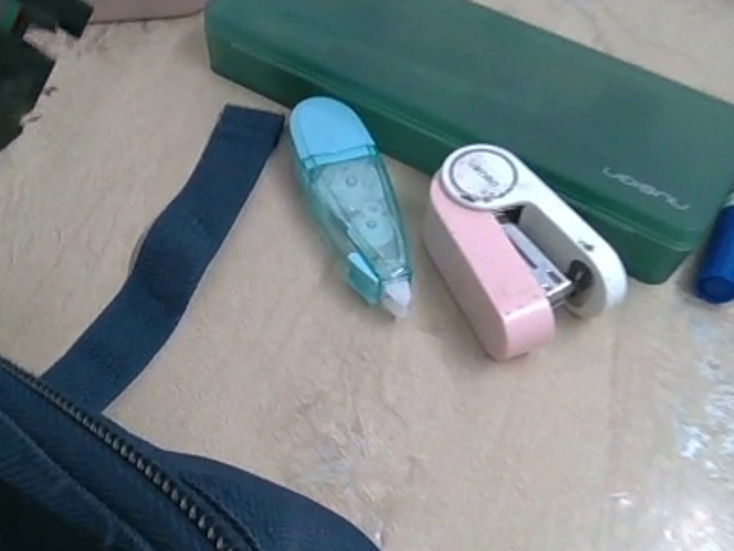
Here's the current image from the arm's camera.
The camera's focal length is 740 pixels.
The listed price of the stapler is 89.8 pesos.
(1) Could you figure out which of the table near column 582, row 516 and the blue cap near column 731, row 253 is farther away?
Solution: The blue cap
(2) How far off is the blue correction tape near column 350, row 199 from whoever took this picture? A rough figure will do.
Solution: 10 inches
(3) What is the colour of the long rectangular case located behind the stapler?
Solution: Green
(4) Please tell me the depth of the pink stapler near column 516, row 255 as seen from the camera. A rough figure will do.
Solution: 9 inches
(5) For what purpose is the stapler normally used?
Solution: Fastening sheets of paper together
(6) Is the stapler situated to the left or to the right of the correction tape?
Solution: To the right
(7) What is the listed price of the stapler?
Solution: 89.8 pesos
